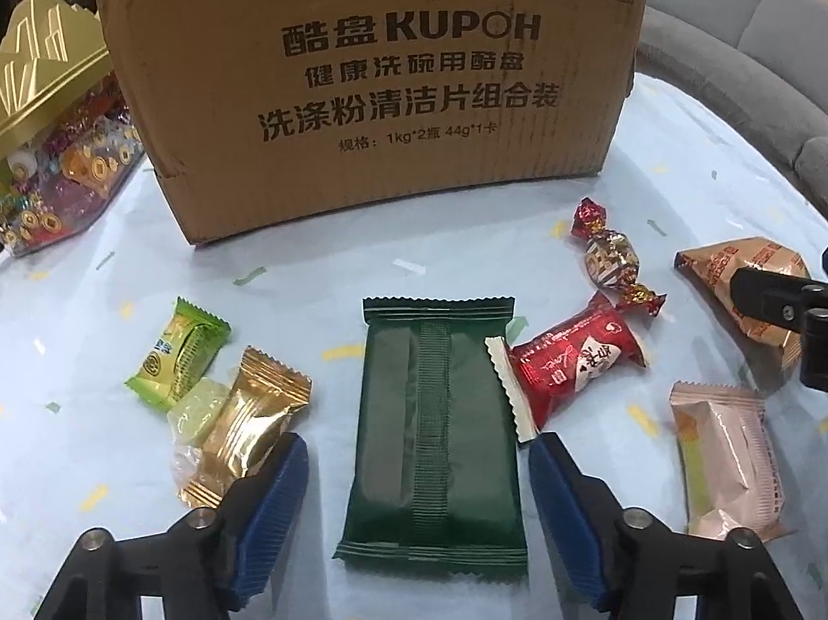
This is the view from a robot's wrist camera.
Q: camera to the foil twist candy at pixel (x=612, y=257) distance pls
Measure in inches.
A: 5.9
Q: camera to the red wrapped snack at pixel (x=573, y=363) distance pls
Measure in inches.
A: 4.7
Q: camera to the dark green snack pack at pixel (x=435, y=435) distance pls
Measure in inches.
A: 4.5
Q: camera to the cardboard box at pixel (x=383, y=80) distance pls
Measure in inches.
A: 5.4
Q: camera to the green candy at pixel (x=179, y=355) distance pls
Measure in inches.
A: 5.1
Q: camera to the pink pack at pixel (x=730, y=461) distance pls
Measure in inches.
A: 3.6
